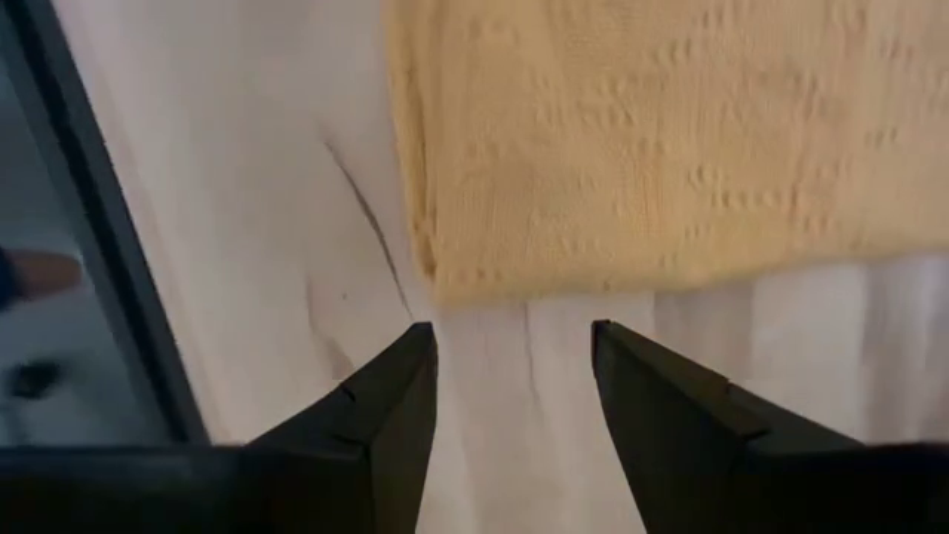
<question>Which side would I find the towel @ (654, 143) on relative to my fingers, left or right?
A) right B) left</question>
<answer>A) right</answer>
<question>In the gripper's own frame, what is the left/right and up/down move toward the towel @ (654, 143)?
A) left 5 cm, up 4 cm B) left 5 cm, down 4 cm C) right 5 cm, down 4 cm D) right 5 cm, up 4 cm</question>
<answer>D) right 5 cm, up 4 cm</answer>
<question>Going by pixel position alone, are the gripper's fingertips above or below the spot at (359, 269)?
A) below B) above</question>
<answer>A) below</answer>
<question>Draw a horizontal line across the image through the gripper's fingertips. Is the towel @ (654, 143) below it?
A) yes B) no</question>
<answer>B) no</answer>
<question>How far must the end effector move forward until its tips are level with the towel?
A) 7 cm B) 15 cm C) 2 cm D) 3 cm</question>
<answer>A) 7 cm</answer>
